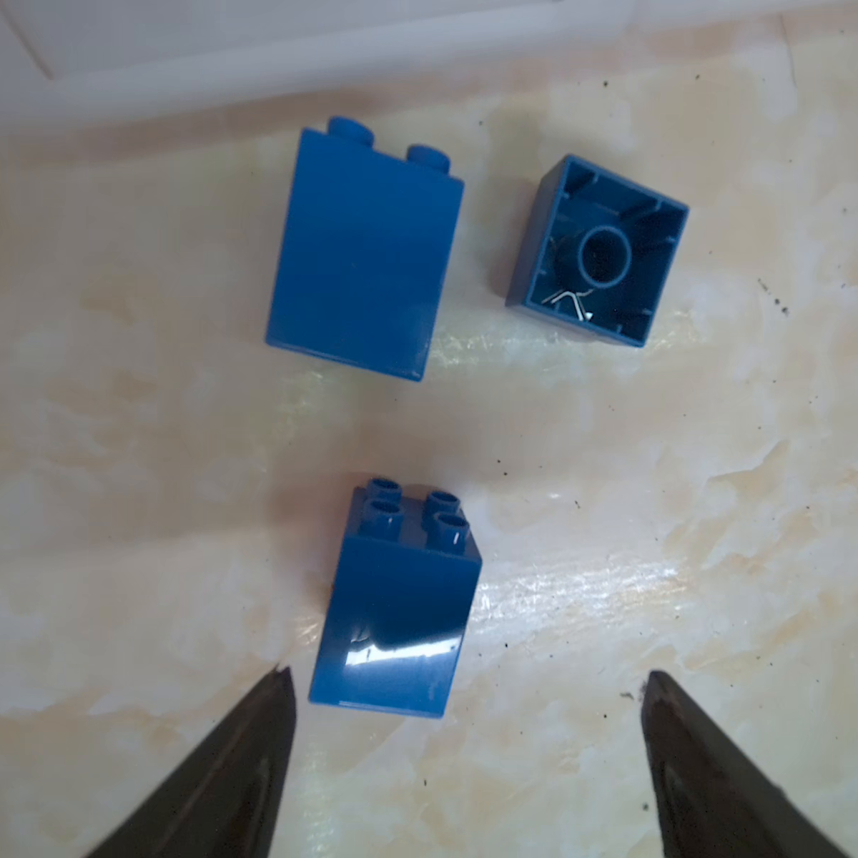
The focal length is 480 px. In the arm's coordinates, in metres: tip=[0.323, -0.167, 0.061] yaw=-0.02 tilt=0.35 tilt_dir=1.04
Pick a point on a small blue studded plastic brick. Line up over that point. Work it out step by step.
Small blue studded plastic brick: pixel (397, 625)
Going straight down, the gripper lands at: (458, 646)
Gap right in the image ≈ -0.014 m
Gap up in the image ≈ 0.006 m
Image right, in the arm's axes = (cos(yaw), sin(yaw)) = (cos(-0.02), sin(-0.02)) = (1.000, -0.020)
Image up, in the arm's axes = (-sin(yaw), cos(yaw)) = (0.020, 1.000)
Move = gap right × image right + gap up × image up = -0.014 × (1.000, -0.020) + 0.006 × (0.020, 1.000) = (-0.014, 0.006) m
Goal = tip + move = (0.323, -0.167) + (-0.014, 0.006) = (0.309, -0.161) m
Length of the move = √((-0.014)² + 0.006²) = 0.015 m
Lined up to begin with (within 0.02 m)? 0.015 < 0.02, so yes
